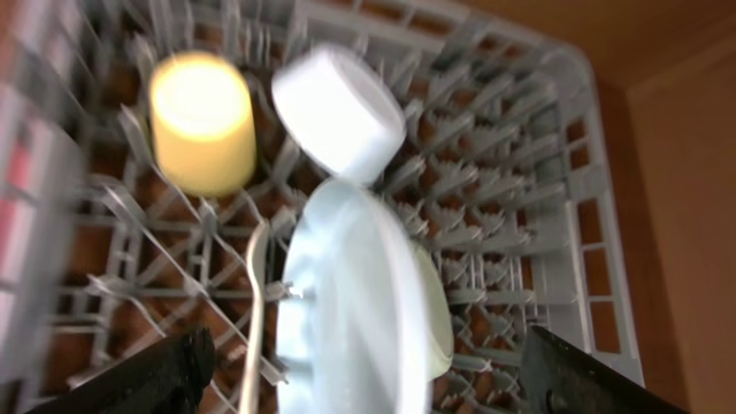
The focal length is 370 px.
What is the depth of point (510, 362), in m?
0.360
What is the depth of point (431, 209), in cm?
38.4
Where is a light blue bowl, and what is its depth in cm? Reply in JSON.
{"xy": [336, 288], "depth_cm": 26.0}
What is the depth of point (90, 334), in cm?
26.6
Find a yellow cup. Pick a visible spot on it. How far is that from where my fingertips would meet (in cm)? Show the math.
Where the fingertips would meet: pixel (363, 342), depth ≈ 9.5 cm
Yellow cup: pixel (202, 121), depth ≈ 22.7 cm
Forward = object depth − fingertip depth = 22.7 − 9.5 = 13.2 cm
Right of the fingertips ≈ -9.9 cm
Down from the fingertips ≈ -8.6 cm
Total distance = √(forward² + right² + down²) = √(13.2² + (-9.9)² + (-8.6)²) = 18.6 cm
